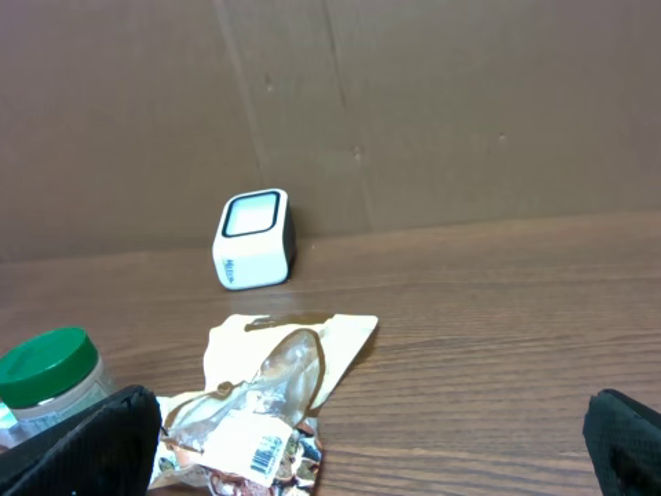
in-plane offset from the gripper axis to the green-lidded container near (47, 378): Left: 24.1 centimetres / down: 15.0 centimetres
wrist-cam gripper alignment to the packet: Left: 8.8 centimetres / down: 16.6 centimetres
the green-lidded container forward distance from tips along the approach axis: 18.0 centimetres
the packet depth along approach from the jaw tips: 13.5 centimetres
